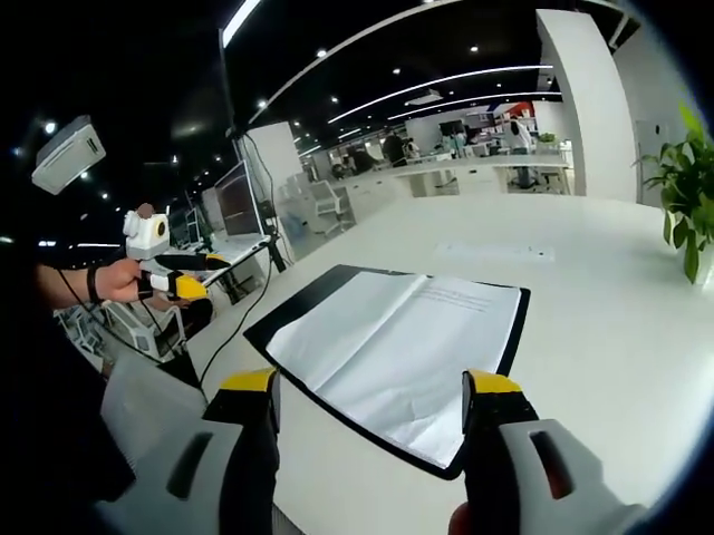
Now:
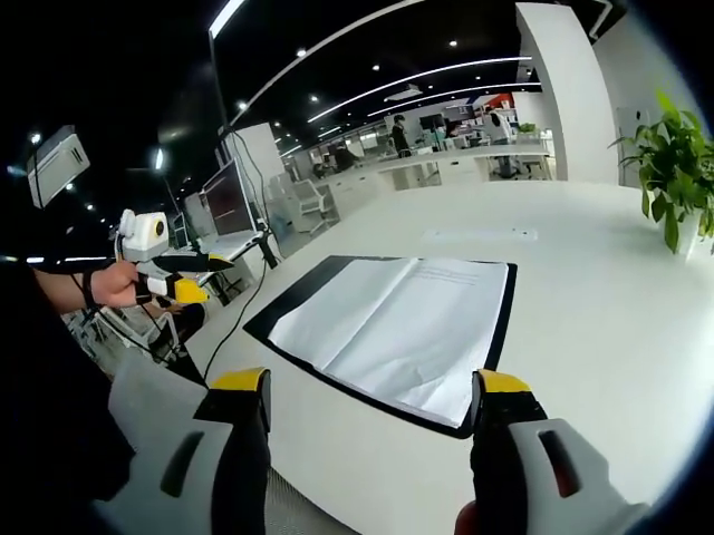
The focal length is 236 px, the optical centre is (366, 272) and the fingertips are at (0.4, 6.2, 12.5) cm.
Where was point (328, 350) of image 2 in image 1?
[324, 369]
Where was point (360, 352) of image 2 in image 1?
[357, 375]
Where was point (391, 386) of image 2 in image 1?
[382, 417]
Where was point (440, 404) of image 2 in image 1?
[429, 443]
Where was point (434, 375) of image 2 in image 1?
[428, 411]
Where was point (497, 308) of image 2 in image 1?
[505, 336]
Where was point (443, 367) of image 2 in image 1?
[439, 403]
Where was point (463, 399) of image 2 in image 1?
[453, 442]
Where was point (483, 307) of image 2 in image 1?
[490, 335]
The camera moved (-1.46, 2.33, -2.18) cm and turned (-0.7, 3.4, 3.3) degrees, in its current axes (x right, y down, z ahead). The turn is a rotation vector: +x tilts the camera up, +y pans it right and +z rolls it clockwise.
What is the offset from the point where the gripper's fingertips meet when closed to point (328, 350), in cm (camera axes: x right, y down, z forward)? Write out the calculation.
Same point in image 1: (324, 369)
Lens distortion: too large to triangulate
Estimated depth ~ 32.9 cm
Right of the camera ~ -5.5 cm
Down from the camera ~ 11.4 cm
Offset = (right, down, depth) - fingertips = (-5.5, 11.4, 32.9) - (0.4, 6.2, 12.5) = (-5.9, 5.2, 20.4) cm
Would the fingertips close on that exact spot? no
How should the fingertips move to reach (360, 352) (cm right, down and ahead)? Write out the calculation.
Same point in image 1: (357, 375)
Lens distortion: too large to triangulate
Estimated depth ~ 30.5 cm
Right of the camera ~ -0.7 cm
Down from the camera ~ 10.8 cm
Offset = (right, down, depth) - fingertips = (-0.7, 10.8, 30.5) - (0.4, 6.2, 12.5) = (-1.1, 4.6, 18.0) cm
Would the fingertips close on that exact spot? no
